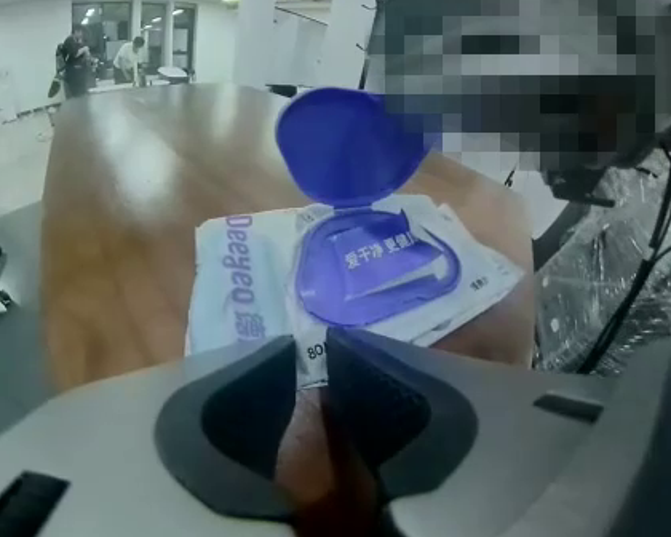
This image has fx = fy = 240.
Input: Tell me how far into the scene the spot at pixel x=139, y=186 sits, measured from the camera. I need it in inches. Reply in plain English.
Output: From the viewpoint of this photo, the spot at pixel x=139, y=186 is 6.6 in away.
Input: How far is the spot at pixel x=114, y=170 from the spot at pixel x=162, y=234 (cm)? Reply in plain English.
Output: The actual distance between the spot at pixel x=114, y=170 and the spot at pixel x=162, y=234 is close to 13.2 cm.
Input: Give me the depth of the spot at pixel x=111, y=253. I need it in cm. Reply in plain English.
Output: The spot at pixel x=111, y=253 appears at a camera distance of 11.9 cm.
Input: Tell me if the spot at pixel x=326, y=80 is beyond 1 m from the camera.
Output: yes
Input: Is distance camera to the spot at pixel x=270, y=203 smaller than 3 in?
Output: no
